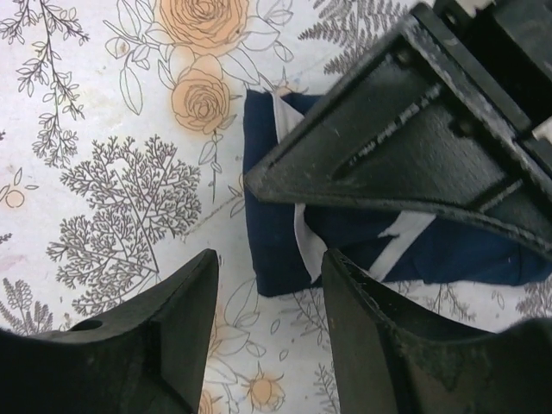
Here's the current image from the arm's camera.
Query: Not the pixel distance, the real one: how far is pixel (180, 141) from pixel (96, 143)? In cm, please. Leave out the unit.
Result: 3.6
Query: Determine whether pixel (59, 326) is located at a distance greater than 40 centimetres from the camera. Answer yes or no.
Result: No.
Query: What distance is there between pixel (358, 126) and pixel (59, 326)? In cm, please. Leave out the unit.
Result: 15.3
